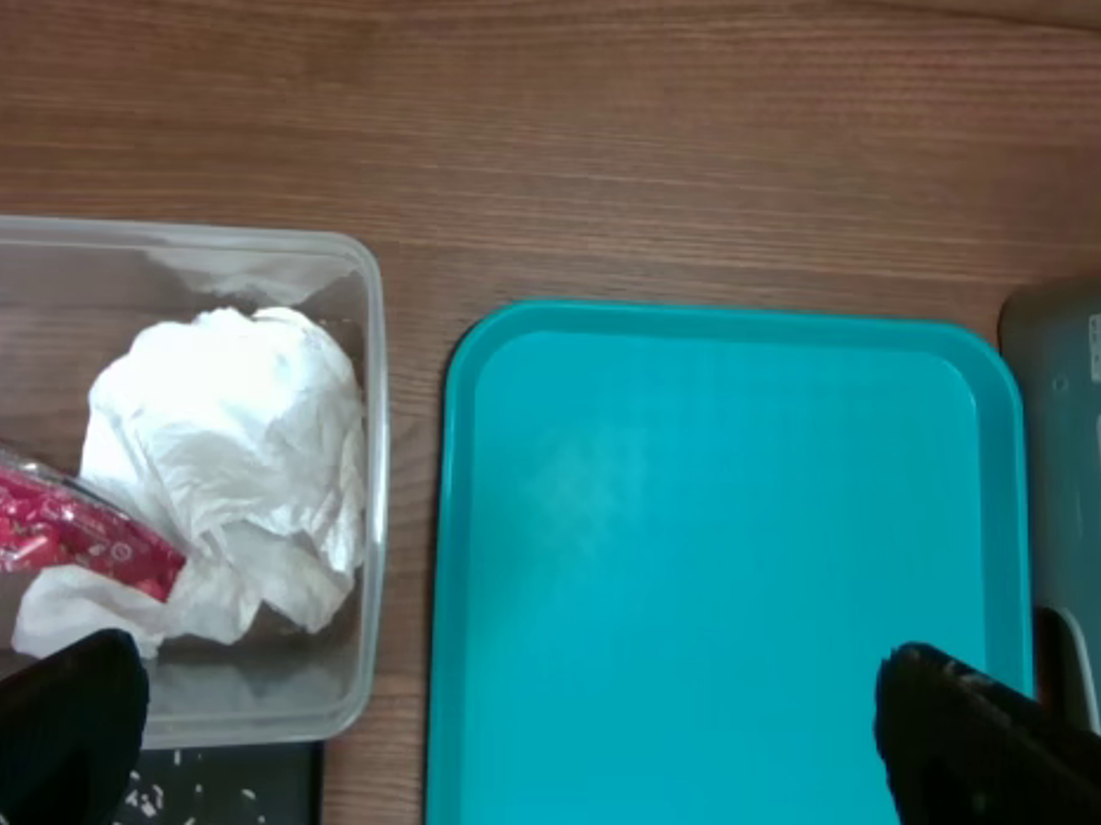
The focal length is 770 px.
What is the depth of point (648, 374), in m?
0.398
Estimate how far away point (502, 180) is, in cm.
40.5
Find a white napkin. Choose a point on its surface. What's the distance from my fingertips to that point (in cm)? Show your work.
Where the fingertips would meet: at (507, 675), depth ≈ 9.5 cm
White napkin: at (225, 426), depth ≈ 34.6 cm
Ahead = object depth - fingertip depth = 34.6 - 9.5 = 25.1 cm
Right of the fingertips ≈ -13.0 cm
Down from the fingertips ≈ -2.3 cm
Total distance = √(ahead² + right² + down²) = √(25.1² + (-13.0)² + (-2.3)²) = 28.4 cm
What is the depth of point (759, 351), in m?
0.408
